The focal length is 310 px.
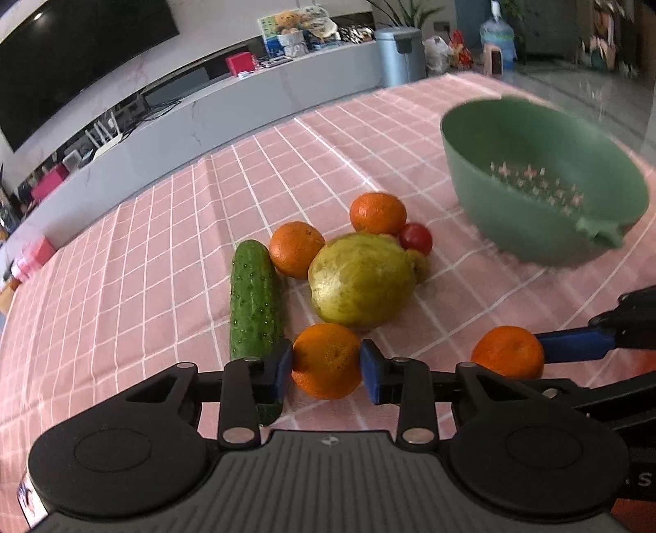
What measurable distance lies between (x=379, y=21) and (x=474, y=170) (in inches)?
82.43

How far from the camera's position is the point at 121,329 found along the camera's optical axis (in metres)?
0.267

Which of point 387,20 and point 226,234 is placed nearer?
point 226,234

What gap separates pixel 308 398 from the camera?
192 millimetres

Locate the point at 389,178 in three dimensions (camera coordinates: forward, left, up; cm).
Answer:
(32.0, -6.6, 10.4)

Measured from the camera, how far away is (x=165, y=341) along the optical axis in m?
0.246

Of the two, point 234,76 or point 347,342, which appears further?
point 234,76

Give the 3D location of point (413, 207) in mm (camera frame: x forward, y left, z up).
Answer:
(283, -82, 64)

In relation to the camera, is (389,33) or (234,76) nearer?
(389,33)

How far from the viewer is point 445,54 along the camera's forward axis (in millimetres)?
1585

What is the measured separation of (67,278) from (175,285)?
283 millimetres

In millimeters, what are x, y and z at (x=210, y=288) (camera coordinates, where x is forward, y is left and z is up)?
(276, 113, -14)

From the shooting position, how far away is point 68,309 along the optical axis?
12.33 inches

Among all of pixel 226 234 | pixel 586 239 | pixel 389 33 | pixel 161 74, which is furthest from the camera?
pixel 161 74

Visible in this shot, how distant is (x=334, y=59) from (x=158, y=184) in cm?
144.9

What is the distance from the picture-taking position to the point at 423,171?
0.318 metres

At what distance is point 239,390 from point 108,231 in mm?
483

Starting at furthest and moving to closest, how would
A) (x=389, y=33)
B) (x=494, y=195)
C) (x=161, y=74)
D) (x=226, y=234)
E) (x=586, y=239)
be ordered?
(x=161, y=74)
(x=389, y=33)
(x=226, y=234)
(x=494, y=195)
(x=586, y=239)

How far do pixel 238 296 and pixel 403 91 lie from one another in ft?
1.625

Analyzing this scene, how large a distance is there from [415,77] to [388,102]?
1.181m

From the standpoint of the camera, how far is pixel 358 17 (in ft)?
4.762

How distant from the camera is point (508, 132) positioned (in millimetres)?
267

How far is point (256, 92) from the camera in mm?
1393
